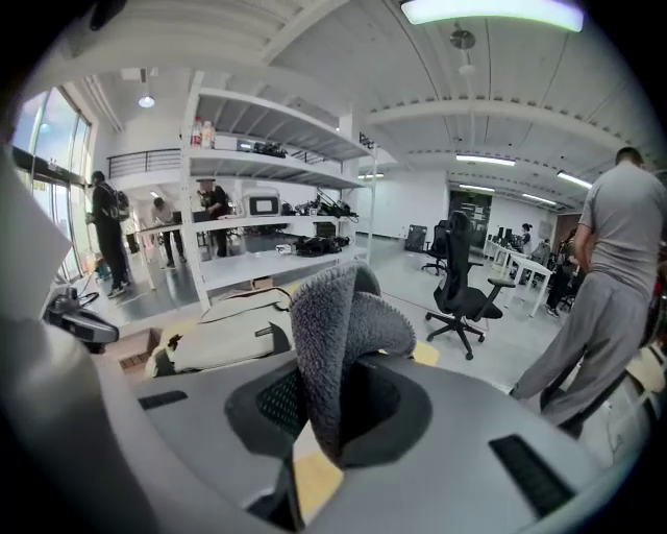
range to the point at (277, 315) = 38.4 cm.
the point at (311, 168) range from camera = 116.3 cm.
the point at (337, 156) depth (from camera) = 194.0 cm.
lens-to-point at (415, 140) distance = 268.2 cm.
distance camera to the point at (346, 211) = 180.7 cm.
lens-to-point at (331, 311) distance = 7.1 cm.
